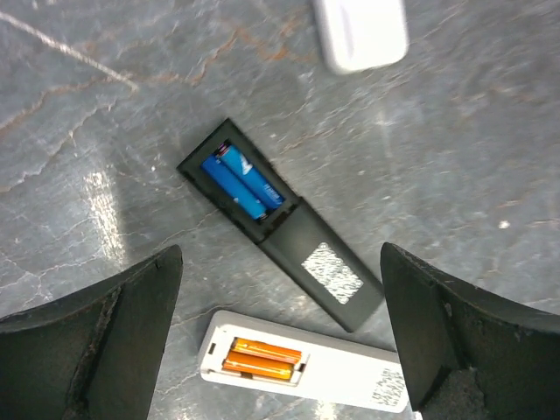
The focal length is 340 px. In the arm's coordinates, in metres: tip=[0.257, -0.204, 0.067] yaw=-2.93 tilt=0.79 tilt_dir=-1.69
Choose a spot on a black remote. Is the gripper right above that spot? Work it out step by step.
Black remote: pixel (290, 232)
Spot straight below the gripper: (255, 235)
Gap right in the picture: about 0.019 m
Gap up in the picture: about 0.001 m
Picture right, in the arm's axes = (cos(yaw), sin(yaw)) = (cos(-2.93), sin(-2.93)) = (-0.978, -0.210)
Picture up, in the arm's axes = (-sin(yaw), cos(yaw)) = (0.210, -0.978)
Move = gap right * picture right + gap up * picture up = 0.019 * (-0.978, -0.210) + 0.001 * (0.210, -0.978) = (-0.018, -0.005) m
Target = tip + move = (0.257, -0.204) + (-0.018, -0.005) = (0.239, -0.209) m
Length of the move = sqrt((-0.018)^2 + (-0.005)^2) = 0.019 m
Lined up (within 0.02 m)? 0.019 < 0.02, so yes
